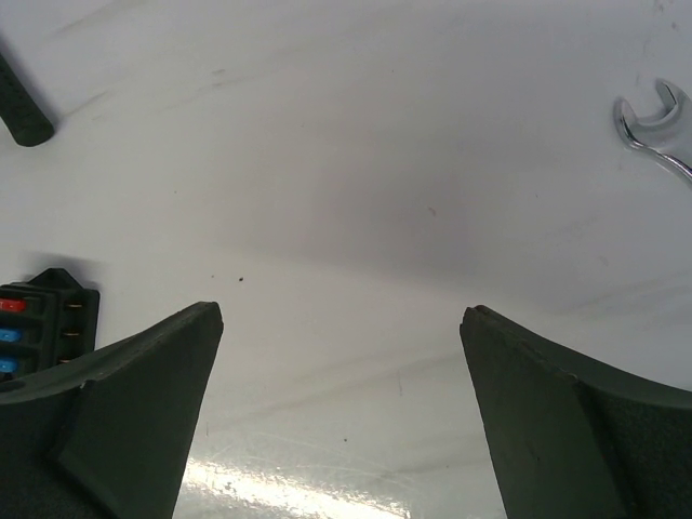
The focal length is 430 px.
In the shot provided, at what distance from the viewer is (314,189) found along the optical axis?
0.232 meters

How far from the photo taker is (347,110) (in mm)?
232

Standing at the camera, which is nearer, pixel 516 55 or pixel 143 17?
pixel 516 55

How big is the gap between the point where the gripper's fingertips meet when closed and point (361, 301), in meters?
0.079

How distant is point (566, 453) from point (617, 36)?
228 millimetres

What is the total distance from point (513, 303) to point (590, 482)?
152mm

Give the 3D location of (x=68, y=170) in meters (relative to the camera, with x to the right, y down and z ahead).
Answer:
(-0.166, -0.055, 0.249)

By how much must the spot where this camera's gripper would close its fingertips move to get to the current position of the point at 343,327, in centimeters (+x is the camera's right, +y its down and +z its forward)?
(0.2, 1.7, 7.8)

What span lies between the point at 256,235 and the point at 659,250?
0.209m

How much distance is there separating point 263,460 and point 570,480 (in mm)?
185

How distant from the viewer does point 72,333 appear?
229 mm

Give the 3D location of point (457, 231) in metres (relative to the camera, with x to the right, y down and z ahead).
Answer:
(0.057, -0.016, 0.223)

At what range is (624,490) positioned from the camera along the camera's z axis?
0.219 ft

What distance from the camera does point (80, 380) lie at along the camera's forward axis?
3.11 inches

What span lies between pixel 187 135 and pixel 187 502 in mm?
205

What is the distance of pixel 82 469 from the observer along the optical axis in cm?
7.3

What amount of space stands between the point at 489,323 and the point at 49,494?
0.108m

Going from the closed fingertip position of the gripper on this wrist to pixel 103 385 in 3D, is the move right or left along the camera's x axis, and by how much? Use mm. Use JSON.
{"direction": "left", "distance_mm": 40}

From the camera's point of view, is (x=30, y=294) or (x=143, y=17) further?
(x=143, y=17)

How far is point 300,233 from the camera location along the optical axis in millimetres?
232

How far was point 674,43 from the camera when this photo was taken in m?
0.215

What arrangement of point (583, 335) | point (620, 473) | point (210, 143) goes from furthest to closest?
point (210, 143), point (583, 335), point (620, 473)

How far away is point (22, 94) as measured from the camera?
24.1cm

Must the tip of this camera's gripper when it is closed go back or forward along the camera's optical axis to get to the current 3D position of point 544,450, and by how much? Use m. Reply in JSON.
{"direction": "back", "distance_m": 0.059}

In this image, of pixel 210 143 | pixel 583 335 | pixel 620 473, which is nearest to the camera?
pixel 620 473

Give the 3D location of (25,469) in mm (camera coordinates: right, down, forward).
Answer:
(-47, 30, 61)

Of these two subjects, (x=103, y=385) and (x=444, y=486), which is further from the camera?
(x=444, y=486)
